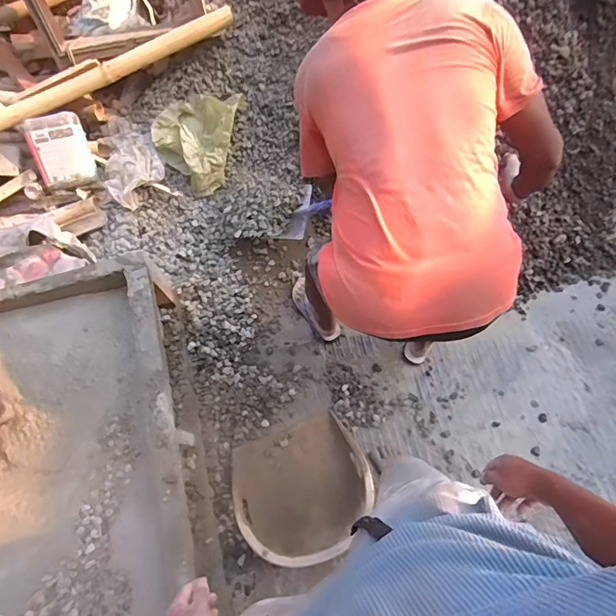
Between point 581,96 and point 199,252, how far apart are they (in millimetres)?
1431

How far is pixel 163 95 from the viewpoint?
5.384 ft

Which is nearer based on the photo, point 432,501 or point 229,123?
point 432,501

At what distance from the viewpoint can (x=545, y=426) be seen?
145.3cm

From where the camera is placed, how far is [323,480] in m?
1.358

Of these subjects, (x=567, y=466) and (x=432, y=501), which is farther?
(x=567, y=466)

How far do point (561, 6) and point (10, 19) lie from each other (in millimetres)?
1855

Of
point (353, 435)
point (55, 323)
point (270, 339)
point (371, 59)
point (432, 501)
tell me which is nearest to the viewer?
point (432, 501)

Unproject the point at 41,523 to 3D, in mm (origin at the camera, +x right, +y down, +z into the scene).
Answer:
(-671, 541, 1074)

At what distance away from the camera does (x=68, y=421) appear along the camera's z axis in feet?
3.853

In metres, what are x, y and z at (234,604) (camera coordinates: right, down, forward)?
(-0.207, 0.832, 1.199)

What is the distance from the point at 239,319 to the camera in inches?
62.22

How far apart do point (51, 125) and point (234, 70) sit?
2.213 feet

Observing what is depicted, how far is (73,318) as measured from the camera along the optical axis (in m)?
1.293

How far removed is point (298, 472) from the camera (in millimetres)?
1374

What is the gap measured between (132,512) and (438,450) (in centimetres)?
95.3

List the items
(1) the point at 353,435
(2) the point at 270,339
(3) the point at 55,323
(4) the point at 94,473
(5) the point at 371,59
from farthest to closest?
(2) the point at 270,339 > (1) the point at 353,435 > (3) the point at 55,323 > (4) the point at 94,473 > (5) the point at 371,59

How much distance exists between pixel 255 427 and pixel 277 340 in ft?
1.048

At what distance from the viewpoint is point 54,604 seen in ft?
3.332

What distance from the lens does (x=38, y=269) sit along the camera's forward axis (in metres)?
1.412

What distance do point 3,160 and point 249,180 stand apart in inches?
33.71

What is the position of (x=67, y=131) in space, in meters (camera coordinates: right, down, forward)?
(-0.821, -0.600, 1.455)

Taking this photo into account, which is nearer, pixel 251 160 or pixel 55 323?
pixel 55 323
